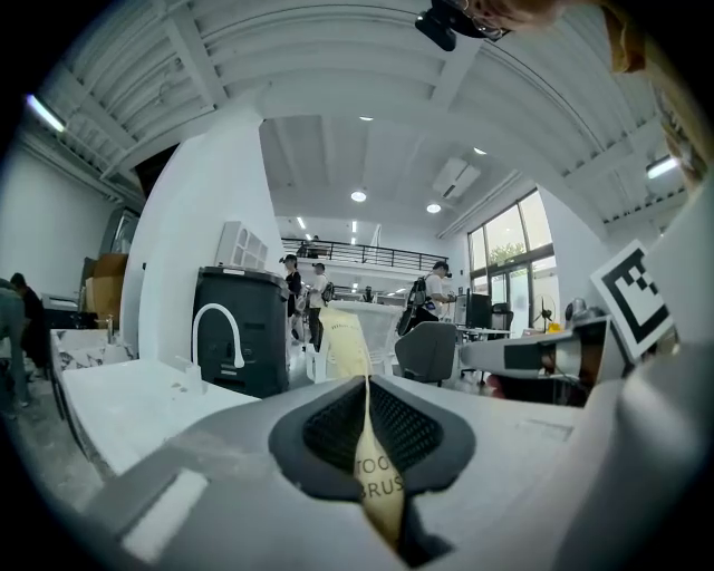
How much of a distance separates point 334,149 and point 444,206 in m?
4.296

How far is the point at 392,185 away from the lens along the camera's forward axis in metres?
5.231

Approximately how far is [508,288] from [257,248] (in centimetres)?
597.9

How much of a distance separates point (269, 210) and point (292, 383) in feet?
10.919

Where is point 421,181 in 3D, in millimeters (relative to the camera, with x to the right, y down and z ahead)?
(2001, -3493, 4761)

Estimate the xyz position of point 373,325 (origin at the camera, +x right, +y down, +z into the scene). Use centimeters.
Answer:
(7.8, 21.2, 94.8)

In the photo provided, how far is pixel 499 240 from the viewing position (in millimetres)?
4228

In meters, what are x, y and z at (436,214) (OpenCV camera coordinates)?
(3.089, -2.955, 6.088)

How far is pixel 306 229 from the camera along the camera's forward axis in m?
6.544

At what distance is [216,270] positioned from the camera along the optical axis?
803mm

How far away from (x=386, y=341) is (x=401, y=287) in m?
5.635

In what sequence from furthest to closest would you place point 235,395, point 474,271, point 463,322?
point 474,271 > point 463,322 > point 235,395

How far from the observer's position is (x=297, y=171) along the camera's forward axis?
5022 millimetres

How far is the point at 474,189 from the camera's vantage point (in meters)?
4.464

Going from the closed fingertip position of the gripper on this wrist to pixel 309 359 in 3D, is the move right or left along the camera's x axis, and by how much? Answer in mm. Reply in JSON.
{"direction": "left", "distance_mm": 343}

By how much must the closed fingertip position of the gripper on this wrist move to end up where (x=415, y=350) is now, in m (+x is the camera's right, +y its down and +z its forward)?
(0.327, 0.322, 0.838)

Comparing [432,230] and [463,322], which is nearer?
[463,322]

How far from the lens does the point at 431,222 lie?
6180 mm

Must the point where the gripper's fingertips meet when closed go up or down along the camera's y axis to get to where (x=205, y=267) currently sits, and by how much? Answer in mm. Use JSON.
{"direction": "up", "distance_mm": 180}

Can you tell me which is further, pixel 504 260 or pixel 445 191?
pixel 445 191

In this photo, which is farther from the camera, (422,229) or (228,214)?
(422,229)

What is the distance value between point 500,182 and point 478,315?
14.574ft

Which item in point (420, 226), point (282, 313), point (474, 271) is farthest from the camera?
point (420, 226)

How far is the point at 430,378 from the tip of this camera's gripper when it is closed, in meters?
1.098

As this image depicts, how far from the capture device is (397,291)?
6.583 meters

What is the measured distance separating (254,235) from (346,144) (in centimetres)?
395.2

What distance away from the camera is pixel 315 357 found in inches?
34.92
